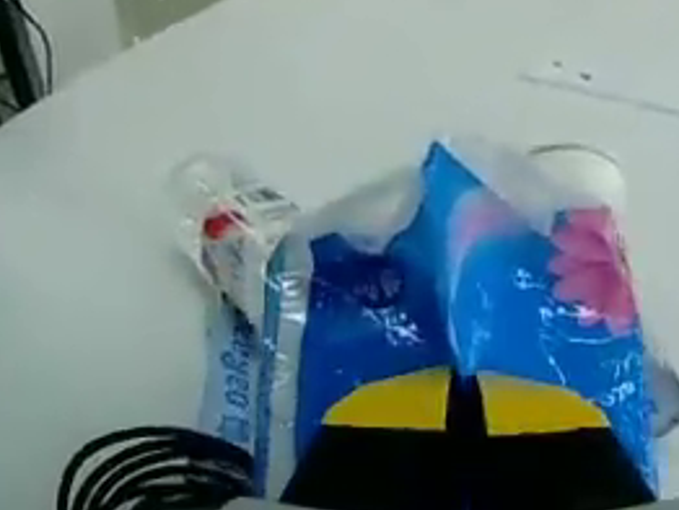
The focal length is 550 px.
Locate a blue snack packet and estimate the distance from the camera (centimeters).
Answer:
(470, 291), 11.7 centimeters

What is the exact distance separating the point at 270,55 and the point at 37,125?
0.871 feet

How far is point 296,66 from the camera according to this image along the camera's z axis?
0.519 m

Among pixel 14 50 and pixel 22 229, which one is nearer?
pixel 22 229

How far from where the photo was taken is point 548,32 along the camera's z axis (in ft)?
1.700

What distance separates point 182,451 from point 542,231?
17.2 cm

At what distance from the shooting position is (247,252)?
0.834 ft

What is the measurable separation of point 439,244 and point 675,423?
6.01 inches

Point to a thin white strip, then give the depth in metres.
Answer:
(677, 102), 0.392 metres

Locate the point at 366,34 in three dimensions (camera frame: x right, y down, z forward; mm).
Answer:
(24, -236, 556)

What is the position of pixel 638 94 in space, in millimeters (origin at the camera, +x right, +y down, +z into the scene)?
(258, -134, 408)

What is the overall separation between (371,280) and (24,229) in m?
0.355

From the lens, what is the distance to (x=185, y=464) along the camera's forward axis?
0.217 m

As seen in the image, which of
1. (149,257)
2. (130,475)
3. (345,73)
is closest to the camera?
(130,475)

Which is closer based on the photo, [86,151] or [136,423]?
[136,423]

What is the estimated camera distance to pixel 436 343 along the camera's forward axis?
0.117 m

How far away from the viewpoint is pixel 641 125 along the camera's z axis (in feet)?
1.240

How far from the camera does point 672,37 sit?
0.486 meters

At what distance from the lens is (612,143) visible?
1.195ft

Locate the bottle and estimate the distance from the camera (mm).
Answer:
(237, 226), 263 mm
